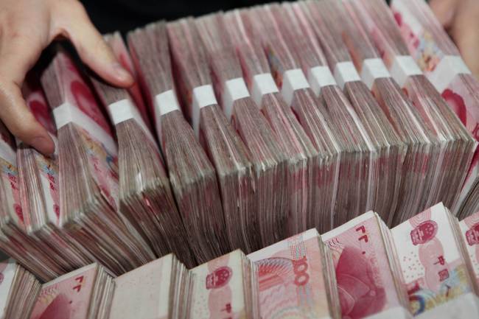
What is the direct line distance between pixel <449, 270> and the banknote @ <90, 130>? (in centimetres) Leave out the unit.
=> 24.7
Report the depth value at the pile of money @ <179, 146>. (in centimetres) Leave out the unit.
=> 37.6
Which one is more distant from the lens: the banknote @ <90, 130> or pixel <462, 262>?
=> banknote @ <90, 130>
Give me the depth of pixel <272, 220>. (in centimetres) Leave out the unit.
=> 40.1
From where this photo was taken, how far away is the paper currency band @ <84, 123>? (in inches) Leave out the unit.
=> 16.0
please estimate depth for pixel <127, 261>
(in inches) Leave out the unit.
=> 15.8
